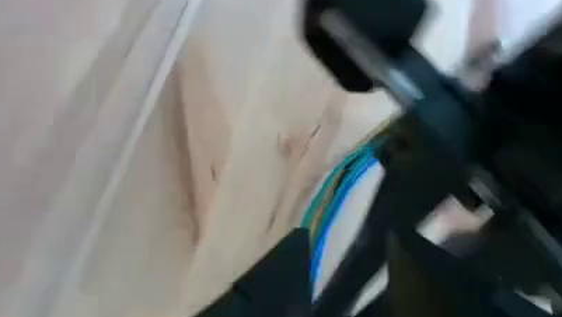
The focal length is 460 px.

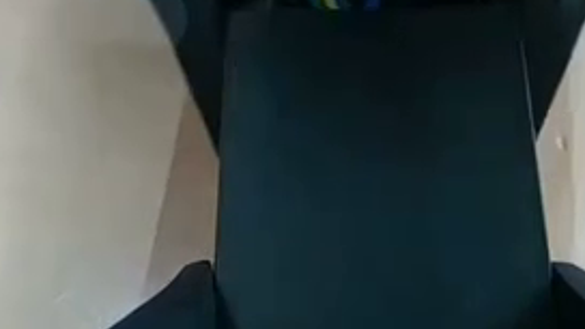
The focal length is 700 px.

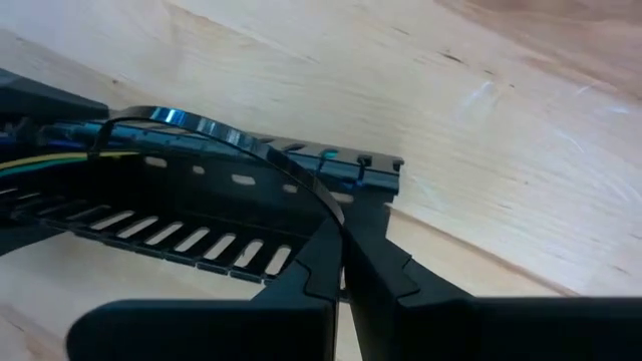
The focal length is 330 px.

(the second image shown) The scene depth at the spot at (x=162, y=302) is 9cm.
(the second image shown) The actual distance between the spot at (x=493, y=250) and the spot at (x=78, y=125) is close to 11cm.
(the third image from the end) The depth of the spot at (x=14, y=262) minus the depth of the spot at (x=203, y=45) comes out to -6cm.
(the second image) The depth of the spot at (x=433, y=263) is 9cm.
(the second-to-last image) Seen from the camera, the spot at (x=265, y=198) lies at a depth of 10cm.
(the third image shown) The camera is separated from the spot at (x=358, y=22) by 14cm.
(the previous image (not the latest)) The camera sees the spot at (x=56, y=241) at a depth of 16cm.
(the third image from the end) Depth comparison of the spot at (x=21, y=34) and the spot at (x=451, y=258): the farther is the spot at (x=21, y=34).
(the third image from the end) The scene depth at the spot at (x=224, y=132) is 26cm.
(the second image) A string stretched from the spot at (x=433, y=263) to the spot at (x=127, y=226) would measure 9cm.
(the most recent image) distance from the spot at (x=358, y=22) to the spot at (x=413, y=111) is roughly 5cm
